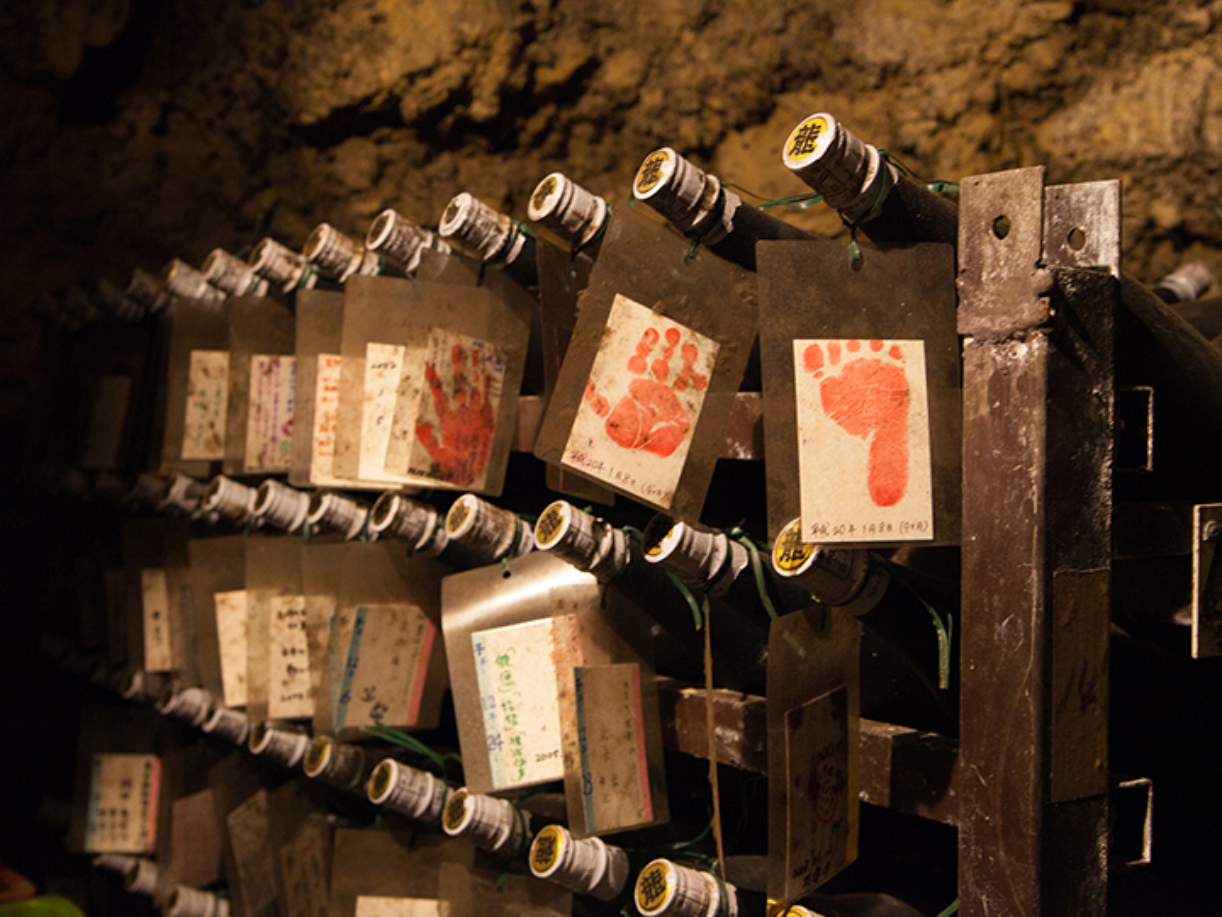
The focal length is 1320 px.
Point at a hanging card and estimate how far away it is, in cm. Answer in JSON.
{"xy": [650, 367], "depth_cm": 88.4}
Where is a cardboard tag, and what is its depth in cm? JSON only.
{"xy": [812, 749], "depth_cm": 81.9}
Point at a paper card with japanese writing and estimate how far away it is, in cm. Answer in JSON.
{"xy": [817, 792], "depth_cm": 82.3}
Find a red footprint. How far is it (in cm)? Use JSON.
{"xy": [869, 410], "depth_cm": 77.0}
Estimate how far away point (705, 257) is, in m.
0.89
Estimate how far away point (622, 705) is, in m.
0.93
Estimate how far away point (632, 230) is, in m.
0.88
